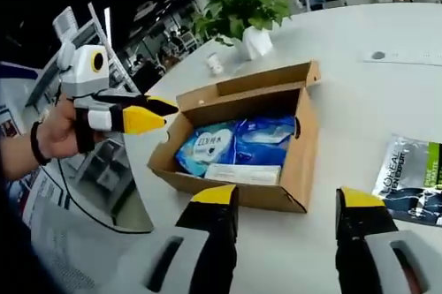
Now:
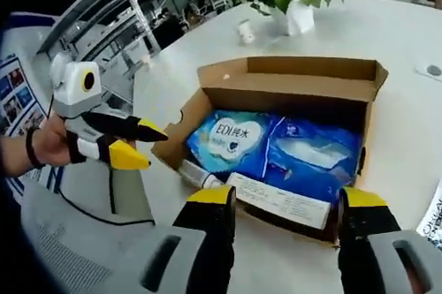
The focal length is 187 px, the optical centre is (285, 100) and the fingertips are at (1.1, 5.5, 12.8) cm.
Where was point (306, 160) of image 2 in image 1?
[262, 141]
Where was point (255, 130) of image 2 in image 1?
[226, 134]
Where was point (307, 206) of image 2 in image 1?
[263, 172]
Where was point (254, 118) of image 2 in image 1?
[224, 126]
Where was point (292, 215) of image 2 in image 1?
[253, 181]
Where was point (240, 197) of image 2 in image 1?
[217, 179]
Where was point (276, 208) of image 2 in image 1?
[242, 179]
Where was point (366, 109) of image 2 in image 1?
[299, 94]
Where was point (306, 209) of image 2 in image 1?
[263, 174]
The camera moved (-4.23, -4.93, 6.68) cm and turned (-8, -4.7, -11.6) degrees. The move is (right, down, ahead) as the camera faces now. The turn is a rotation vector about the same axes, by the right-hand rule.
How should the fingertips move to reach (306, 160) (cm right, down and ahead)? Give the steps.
In image 1: (262, 141)
Lens distortion: small
Without the rotation = (262, 141) rotated by (8, 4.7, 11.6) degrees = (273, 110)
Disparity in y = 110 − 160 = -50 px
Pixels from centre = 110 − 100 = 10 px
Depth = (focal length × move down − pixels from centre × move ahead) / disparity = (187 × (-4.93) − 10 × 6.68) / (-50) = (-921.91 − 66.8) / (-50) = -988.71 / (-50) = 19.8 cm
Right of the camera ≈ 2.3 cm
Down from the camera ≈ 6.6 cm
From the fingertips = (right, down, depth) − fingertips = (2.3, 6.6, 19.8) − (1.1, 5.5, 12.8) = (1.2, 1.1, 7.0) cm
If I closed now, would that point be between the fingertips? no
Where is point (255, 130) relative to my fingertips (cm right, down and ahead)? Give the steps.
In image 1: (226, 134)
Lens distortion: small
Without the rotation = (226, 134) rotated by (8, 4.7, 11.6) degrees = (240, 97)
Disparity in y = 97 − 130 = -33 px
Pixels from centre = 97 − 100 = -3 px
Depth = (focal length × move down − pixels from centre × move ahead) / disparity = (187 × (-4.93) − (-3) × 6.68) / (-33) = (-921.91 − (-20.04)) / (-33) = -901.87 / (-33) = 27.3 cm
Right of the camera ≈ -4.6 cm
Down from the camera ≈ 4.4 cm
From the fingertips = (right, down, depth) − fingertips = (-4.6, 4.4, 27.3) − (1.1, 5.5, 12.8) = (-5.7, -1.1, 14.5) cm
If I closed now, would that point be between the fingertips? no
